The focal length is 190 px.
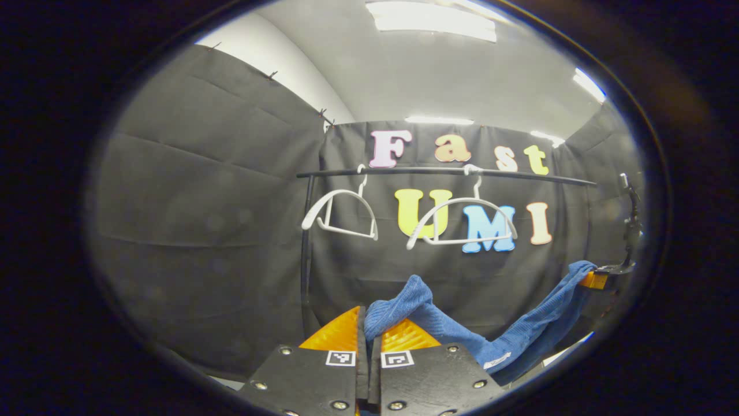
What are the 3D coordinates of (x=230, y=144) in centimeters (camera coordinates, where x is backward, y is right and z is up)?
(-60.6, -63.2, 34.3)

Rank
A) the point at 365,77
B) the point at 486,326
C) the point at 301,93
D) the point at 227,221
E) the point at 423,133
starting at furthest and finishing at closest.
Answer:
the point at 365,77 > the point at 301,93 > the point at 423,133 > the point at 486,326 > the point at 227,221

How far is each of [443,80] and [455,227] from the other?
221.6 cm

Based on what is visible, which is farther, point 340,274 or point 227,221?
point 340,274

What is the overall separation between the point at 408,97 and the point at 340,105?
1029 millimetres

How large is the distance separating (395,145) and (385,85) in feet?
5.493

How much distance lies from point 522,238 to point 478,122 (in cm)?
273.7

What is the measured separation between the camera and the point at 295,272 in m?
0.926

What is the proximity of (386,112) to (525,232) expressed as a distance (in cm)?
289.9

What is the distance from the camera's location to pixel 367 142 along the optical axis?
1250 mm

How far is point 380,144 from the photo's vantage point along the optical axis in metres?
1.226

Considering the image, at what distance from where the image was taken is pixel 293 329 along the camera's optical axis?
759 millimetres

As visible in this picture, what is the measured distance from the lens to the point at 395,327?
97mm

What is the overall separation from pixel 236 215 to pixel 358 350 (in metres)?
0.825

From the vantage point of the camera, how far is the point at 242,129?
0.656m

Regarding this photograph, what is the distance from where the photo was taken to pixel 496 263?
85.2cm

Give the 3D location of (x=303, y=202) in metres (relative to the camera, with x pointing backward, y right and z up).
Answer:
(-1.078, -0.405, 0.058)

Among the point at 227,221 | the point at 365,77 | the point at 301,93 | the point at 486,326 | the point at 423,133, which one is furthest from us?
the point at 365,77

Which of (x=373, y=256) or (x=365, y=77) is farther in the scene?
(x=365, y=77)

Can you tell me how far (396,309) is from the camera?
10.6 centimetres

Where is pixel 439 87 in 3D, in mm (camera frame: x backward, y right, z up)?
(-1867, 959, 1930)

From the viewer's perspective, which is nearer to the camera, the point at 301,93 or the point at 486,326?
the point at 486,326

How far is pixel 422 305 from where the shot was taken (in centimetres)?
12.0
